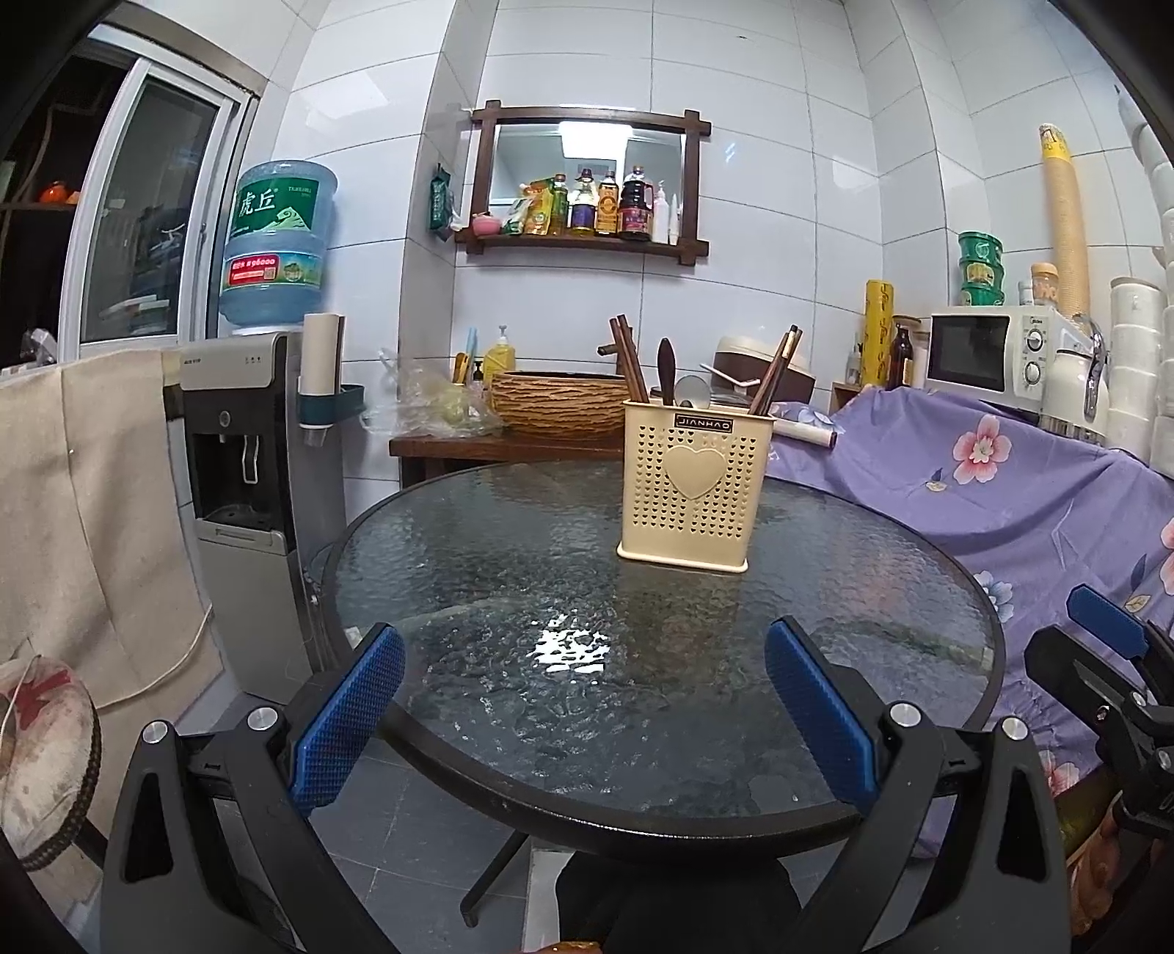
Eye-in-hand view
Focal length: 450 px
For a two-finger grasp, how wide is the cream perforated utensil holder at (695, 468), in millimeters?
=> 130 millimeters.
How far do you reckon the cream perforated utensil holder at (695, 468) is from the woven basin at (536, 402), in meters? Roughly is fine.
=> 0.64 meters.
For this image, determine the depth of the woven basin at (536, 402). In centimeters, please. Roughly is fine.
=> 98 centimeters.
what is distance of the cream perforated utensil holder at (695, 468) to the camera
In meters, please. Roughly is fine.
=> 0.41 meters.
